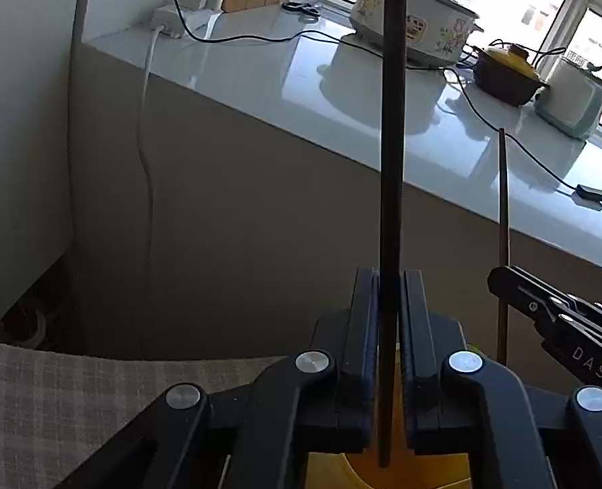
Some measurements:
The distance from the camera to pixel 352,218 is 40 cm.
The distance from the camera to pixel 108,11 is 40 cm.
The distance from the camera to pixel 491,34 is 89 cm.
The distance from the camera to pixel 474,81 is 81 cm.
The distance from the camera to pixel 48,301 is 62 cm.
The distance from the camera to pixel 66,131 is 46 cm.
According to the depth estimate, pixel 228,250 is 47 cm from the camera.
